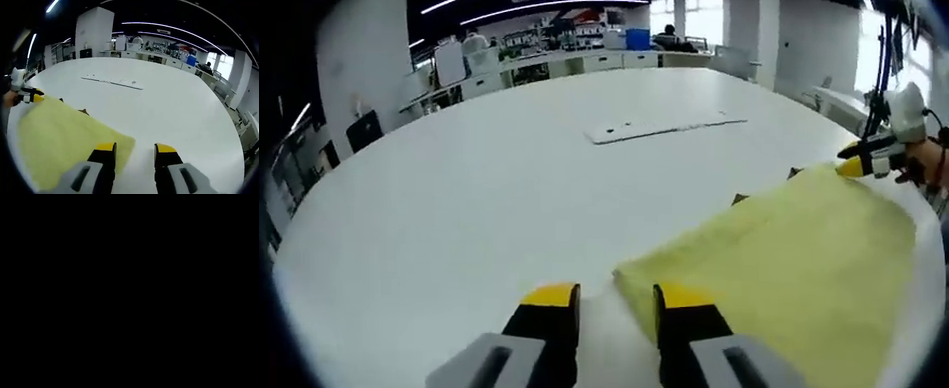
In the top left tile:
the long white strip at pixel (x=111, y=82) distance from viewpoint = 30 centimetres
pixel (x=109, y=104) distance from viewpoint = 21 centimetres
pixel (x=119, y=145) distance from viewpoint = 12 centimetres
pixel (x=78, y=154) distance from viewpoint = 10 centimetres
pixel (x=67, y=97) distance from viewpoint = 21 centimetres
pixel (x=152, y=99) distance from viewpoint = 24 centimetres
